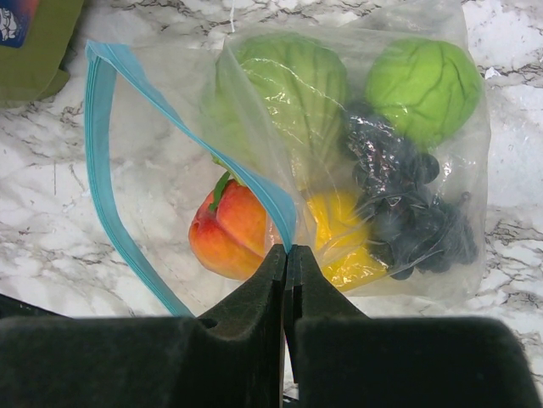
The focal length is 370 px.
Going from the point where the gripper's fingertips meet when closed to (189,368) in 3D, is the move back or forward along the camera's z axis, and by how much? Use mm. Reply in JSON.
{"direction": "back", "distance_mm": 113}

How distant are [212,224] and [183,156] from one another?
9.2 centimetres

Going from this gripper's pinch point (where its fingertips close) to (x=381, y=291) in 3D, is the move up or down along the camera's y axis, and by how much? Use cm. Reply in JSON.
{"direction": "down", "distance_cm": 4.8}

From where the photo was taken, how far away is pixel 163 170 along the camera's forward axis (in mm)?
326

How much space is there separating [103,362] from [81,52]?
13.90 inches

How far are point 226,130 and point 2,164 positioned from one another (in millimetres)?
274

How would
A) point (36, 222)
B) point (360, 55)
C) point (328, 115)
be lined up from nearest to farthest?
point (328, 115)
point (360, 55)
point (36, 222)

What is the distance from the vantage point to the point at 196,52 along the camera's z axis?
0.294m

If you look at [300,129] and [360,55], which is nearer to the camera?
[300,129]

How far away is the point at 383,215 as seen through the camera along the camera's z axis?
8.50 inches

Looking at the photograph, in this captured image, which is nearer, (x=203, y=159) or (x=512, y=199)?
(x=512, y=199)

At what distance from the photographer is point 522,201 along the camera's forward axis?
25.4 cm

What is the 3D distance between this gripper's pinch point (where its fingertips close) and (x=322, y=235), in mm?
74

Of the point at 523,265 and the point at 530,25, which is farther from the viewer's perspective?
the point at 523,265

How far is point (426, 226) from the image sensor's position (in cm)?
21.9

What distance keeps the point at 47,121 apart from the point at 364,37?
0.927 feet

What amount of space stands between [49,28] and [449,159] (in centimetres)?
28.8

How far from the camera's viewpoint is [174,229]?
33.4cm

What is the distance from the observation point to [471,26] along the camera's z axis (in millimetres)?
242

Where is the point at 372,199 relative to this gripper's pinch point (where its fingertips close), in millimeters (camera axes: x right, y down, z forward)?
(52, -22, 65)

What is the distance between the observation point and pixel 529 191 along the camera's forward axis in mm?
252

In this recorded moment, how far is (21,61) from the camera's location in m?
0.269

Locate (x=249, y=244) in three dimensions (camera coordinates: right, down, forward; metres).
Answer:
(-0.013, 0.026, 0.243)

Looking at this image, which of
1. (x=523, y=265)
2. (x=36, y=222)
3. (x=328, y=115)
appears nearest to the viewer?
(x=328, y=115)

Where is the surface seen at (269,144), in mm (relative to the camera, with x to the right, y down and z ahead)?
(-1, -33, 207)

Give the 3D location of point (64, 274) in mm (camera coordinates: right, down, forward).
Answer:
(-199, 68, 376)

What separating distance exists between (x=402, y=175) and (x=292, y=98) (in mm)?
79
